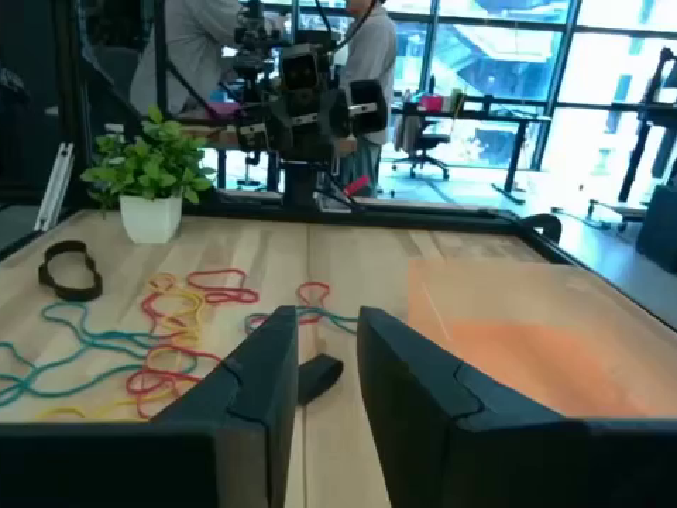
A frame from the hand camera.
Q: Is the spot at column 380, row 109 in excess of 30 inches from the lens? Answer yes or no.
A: No
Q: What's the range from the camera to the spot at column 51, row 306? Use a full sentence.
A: Relative to the camera, the spot at column 51, row 306 sits at a depth of 43.3 centimetres.
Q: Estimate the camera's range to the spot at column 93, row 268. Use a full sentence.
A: Along the camera's viewing axis, the spot at column 93, row 268 is 51.0 centimetres out.
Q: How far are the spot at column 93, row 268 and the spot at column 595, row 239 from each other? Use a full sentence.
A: The spot at column 93, row 268 and the spot at column 595, row 239 are 395.6 centimetres apart.
